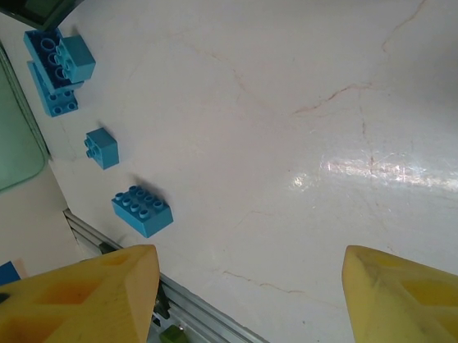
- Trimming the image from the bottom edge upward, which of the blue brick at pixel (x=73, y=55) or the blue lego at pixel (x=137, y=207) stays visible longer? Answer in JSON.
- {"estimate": "the blue brick"}
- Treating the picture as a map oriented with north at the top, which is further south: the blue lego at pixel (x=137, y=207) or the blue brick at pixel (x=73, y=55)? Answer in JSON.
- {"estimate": "the blue lego"}
